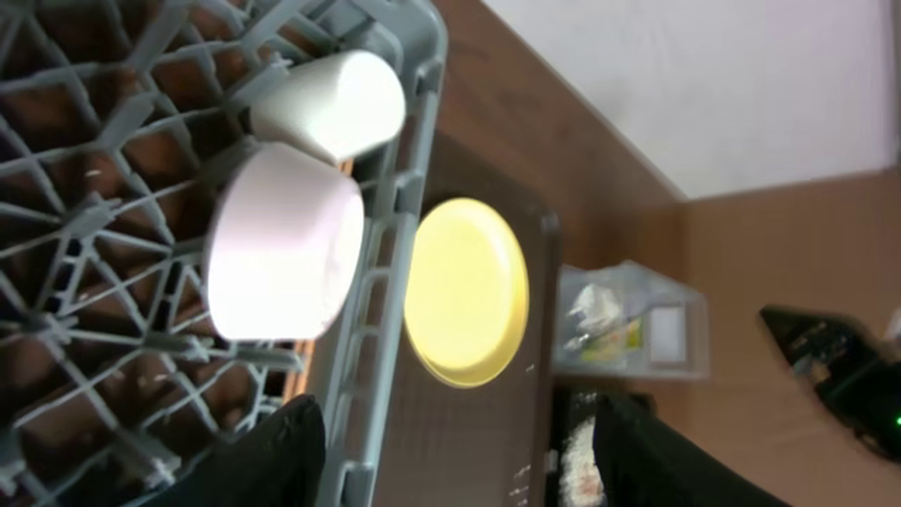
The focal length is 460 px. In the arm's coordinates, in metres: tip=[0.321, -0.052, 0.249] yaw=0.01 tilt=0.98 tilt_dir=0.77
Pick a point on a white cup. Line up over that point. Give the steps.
White cup: pixel (283, 245)
Where the gripper would land: (135, 354)
Error right in the image ≈ 0.034 m
Error up in the image ≈ 0.057 m
Image right, in the arm's axes = (cos(yaw), sin(yaw)) = (cos(0.01), sin(0.01)) = (1.000, 0.010)
Image up, in the arm's axes = (-sin(yaw), cos(yaw)) = (-0.010, 1.000)
Move = error right × image right + error up × image up = 0.034 × (1.000, 0.010) + 0.057 × (-0.010, 1.000) = (0.033, 0.057) m
New position = tip + move = (0.321, -0.052) + (0.033, 0.057) = (0.354, 0.005) m
Distance to move = √(0.033² + 0.057²) = 0.066 m
Already lined up (within 0.02 m)? 0.066 ≥ 0.02, so no
